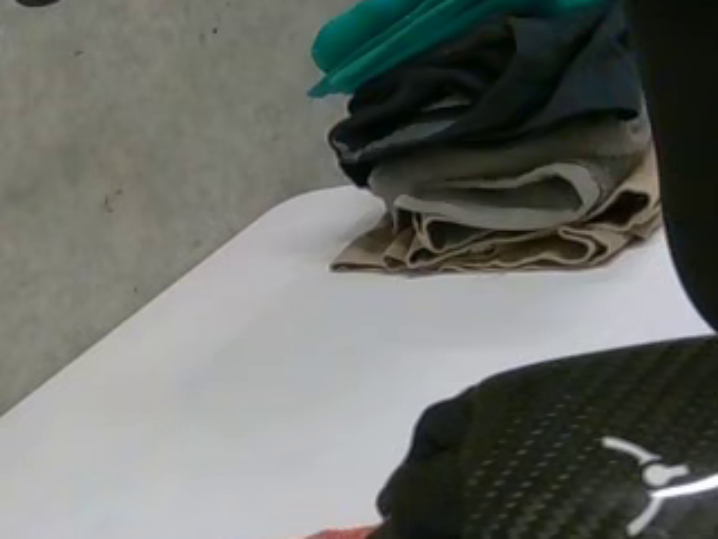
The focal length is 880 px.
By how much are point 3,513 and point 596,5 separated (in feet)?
1.680

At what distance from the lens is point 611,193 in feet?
1.902

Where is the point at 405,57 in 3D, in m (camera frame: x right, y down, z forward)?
(0.032, -0.149, 0.614)

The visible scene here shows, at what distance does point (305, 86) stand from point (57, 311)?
1.472 ft

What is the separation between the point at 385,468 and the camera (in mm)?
466

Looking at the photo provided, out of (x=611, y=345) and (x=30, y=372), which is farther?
(x=30, y=372)

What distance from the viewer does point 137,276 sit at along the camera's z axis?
859mm

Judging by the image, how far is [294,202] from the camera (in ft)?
3.264

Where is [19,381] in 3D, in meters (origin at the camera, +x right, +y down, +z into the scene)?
(-0.297, 0.098, 0.751)

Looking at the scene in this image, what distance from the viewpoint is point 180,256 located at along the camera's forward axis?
0.904 m

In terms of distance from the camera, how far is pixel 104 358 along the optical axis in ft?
2.524

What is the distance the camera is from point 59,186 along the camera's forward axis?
31.18 inches

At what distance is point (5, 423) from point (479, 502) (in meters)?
0.612

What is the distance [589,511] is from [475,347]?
14.40 inches

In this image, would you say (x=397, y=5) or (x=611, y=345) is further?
(x=397, y=5)

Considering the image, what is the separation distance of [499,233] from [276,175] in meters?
0.452

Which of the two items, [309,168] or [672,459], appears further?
[309,168]

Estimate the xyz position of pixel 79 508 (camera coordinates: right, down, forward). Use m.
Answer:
(-0.173, 0.148, 0.538)

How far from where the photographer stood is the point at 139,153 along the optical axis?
34.19 inches

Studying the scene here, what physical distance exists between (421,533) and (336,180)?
2.993 ft

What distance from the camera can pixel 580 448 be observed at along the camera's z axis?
0.196 metres

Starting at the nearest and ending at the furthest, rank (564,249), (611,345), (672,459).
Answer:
(672,459), (611,345), (564,249)

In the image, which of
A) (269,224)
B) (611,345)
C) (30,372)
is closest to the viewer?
(611,345)
